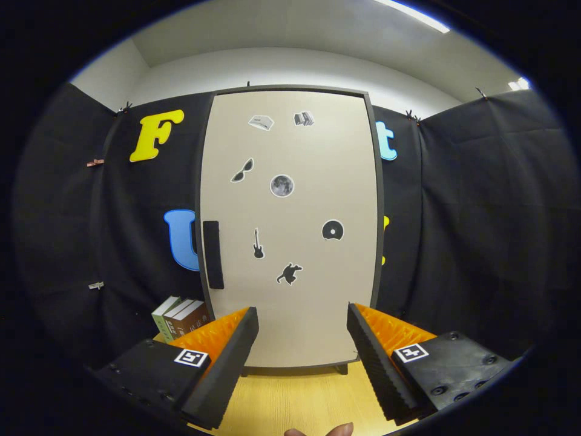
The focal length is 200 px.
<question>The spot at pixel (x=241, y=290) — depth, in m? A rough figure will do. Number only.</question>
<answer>0.35</answer>
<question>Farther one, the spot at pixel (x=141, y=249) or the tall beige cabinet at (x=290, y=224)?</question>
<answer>spot at pixel (x=141, y=249)</answer>
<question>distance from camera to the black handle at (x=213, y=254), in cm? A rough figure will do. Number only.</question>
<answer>34</answer>
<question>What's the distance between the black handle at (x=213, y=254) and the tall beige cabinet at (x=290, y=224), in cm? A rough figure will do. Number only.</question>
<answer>15</answer>
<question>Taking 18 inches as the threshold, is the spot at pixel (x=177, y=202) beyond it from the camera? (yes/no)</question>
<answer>yes</answer>
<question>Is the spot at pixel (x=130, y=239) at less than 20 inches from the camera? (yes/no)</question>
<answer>no</answer>
